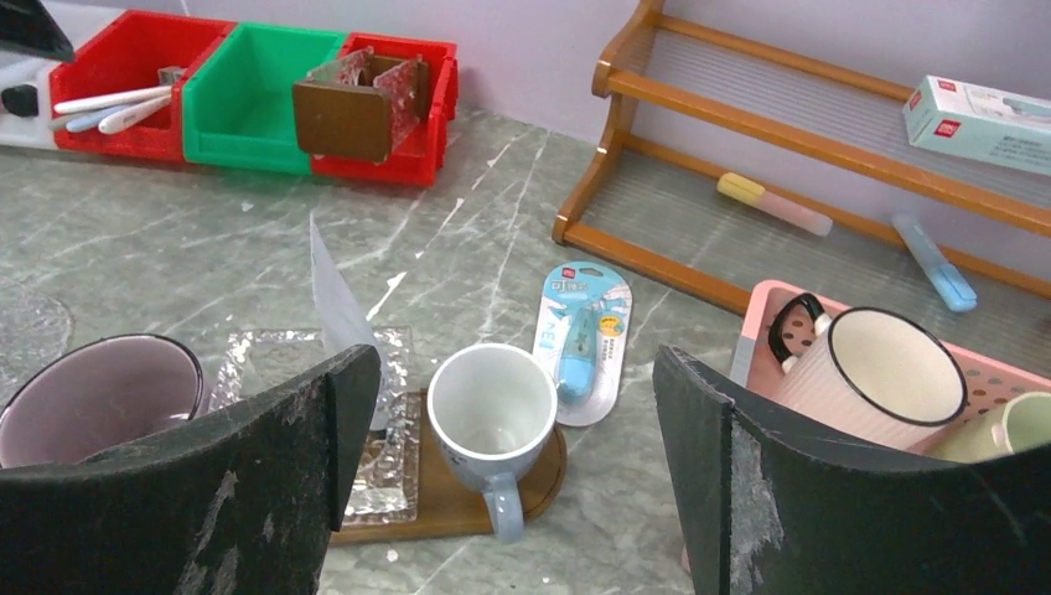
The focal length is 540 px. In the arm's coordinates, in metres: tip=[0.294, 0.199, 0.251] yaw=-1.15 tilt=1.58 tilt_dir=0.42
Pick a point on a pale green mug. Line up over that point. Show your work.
Pale green mug: at (1009, 430)
Spot straight below the gripper: (496, 535)
Gap right in the image ≈ 0.334 m
Gap up in the image ≈ 0.080 m
Image right, in the arm's axes = (cos(yaw), sin(yaw)) = (cos(-1.15), sin(-1.15)) = (0.408, -0.913)
Image up, in the arm's axes = (-sin(yaw), cos(yaw)) = (0.913, 0.408)
Move = gap right · image right + gap up · image up = 0.334 · (0.408, -0.913) + 0.080 · (0.913, 0.408) = (0.209, -0.272) m
Goal = tip + move = (0.294, 0.199) + (0.209, -0.272) = (0.503, -0.073) m
Length of the move = √(0.209² + (-0.272)²) = 0.343 m
Lined up to begin with (within 0.02 m)? 0.343 ≥ 0.02, so no
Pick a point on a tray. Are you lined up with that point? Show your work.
Tray: at (450, 507)
Spot straight below the gripper: (496, 535)
Gap right in the image ≈ -0.028 m
Gap up in the image ≈ 0.035 m
Image right, in the arm's axes = (cos(yaw), sin(yaw)) = (cos(-1.15), sin(-1.15)) = (0.408, -0.913)
Image up, in the arm's axes = (-sin(yaw), cos(yaw)) = (0.913, 0.408)
Move = gap right · image right + gap up · image up = -0.028 · (0.408, -0.913) + 0.035 · (0.913, 0.408) = (0.021, 0.040) m
Goal = tip + move = (0.294, 0.199) + (0.021, 0.040) = (0.315, 0.239) m
Length of the move = √(0.021² + 0.040²) = 0.045 m
Lined up (within 0.02 m)? 0.045 ≥ 0.02, so no
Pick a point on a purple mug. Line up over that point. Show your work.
Purple mug: at (118, 391)
Spot straight below the gripper: (496, 535)
Gap right in the image ≈ -0.222 m
Gap up in the image ≈ 0.074 m
Image right, in the arm's axes = (cos(yaw), sin(yaw)) = (cos(-1.15), sin(-1.15)) = (0.408, -0.913)
Image up, in the arm's axes = (-sin(yaw), cos(yaw)) = (0.913, 0.408)
Move = gap right · image right + gap up · image up = -0.222 · (0.408, -0.913) + 0.074 · (0.913, 0.408) = (-0.023, 0.233) m
Goal = tip + move = (0.294, 0.199) + (-0.023, 0.233) = (0.271, 0.432) m
Length of the move = √((-0.023)² + 0.233²) = 0.234 m
Lined up to begin with (within 0.02 m)? 0.234 ≥ 0.02, so no
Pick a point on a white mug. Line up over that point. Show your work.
White mug: at (491, 393)
Spot straight below the gripper: (496, 535)
Gap right in the image ≈ -0.007 m
Gap up in the image ≈ 0.084 m
Image right, in the arm's axes = (cos(yaw), sin(yaw)) = (cos(-1.15), sin(-1.15)) = (0.408, -0.913)
Image up, in the arm's axes = (-sin(yaw), cos(yaw)) = (0.913, 0.408)
Move = gap right · image right + gap up · image up = -0.007 · (0.408, -0.913) + 0.084 · (0.913, 0.408) = (0.074, 0.041) m
Goal = tip + move = (0.294, 0.199) + (0.074, 0.041) = (0.368, 0.240) m
Length of the move = √(0.074² + 0.041²) = 0.085 m
Lined up to begin with (within 0.02 m)? 0.085 ≥ 0.02, so no
